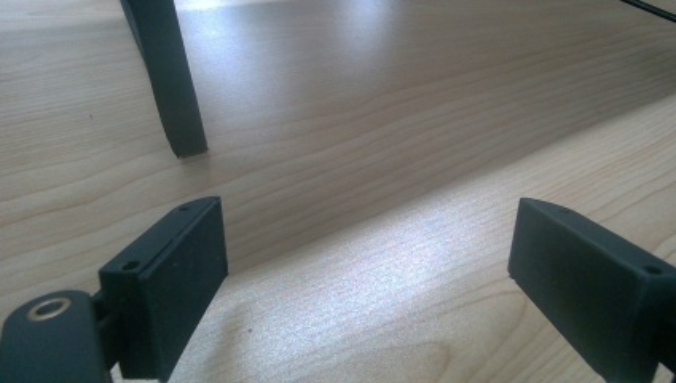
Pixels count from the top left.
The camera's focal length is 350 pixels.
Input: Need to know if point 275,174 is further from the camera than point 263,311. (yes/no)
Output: yes
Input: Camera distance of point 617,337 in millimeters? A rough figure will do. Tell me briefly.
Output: Along the camera's viewing axis, point 617,337 is 62 millimeters out.
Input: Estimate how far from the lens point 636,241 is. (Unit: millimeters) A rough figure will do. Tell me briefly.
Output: The camera is separated from point 636,241 by 150 millimeters.
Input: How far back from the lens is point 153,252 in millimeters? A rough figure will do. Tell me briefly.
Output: In this image, the depth of point 153,252 is roughly 66 millimeters.
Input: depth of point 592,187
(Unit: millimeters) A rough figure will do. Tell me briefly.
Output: The distance from the camera to point 592,187 is 171 millimeters.
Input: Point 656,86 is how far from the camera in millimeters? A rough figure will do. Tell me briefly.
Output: Seen from the camera, point 656,86 lies at a depth of 243 millimeters.
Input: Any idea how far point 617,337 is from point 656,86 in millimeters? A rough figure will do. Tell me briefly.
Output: The distance of point 617,337 from point 656,86 is about 270 millimeters.
